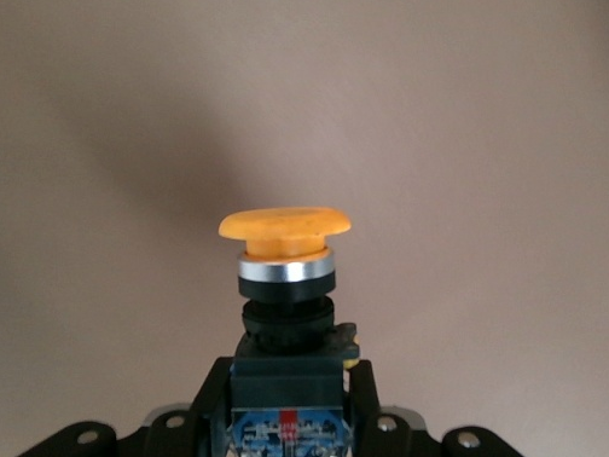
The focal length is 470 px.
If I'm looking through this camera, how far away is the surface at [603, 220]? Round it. Around 16in
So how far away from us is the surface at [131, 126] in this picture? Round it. Around 14in
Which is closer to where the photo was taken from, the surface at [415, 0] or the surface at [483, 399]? The surface at [415, 0]
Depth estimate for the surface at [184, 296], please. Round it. Around 15in
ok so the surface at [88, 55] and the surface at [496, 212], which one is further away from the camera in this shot The surface at [496, 212]
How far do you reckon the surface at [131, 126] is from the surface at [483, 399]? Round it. Around 15in
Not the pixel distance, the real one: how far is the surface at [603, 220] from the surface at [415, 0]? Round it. Around 10in
